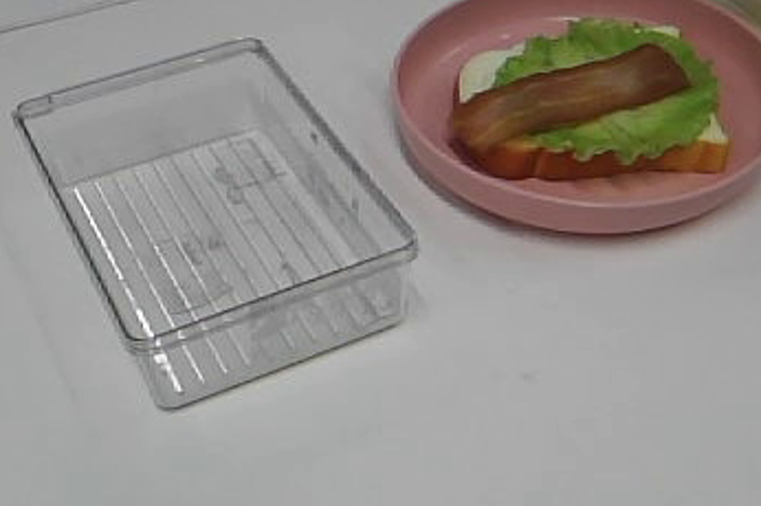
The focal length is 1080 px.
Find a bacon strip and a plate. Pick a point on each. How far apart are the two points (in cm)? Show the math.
Bacon strip: pixel (575, 95), depth ≈ 55.3 cm
Plate: pixel (498, 18), depth ≈ 63.6 cm
Difference in the image plane ≈ 7.3 cm
Depth difference = 63.6 - 55.3 = 8.3 cm
Straight-line distance = √(difference in the image plane² + depth difference²) = √(7.3² + 8.3²) = 11.1 cm
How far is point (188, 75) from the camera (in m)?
0.567
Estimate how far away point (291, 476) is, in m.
0.446
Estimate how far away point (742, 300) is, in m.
0.505
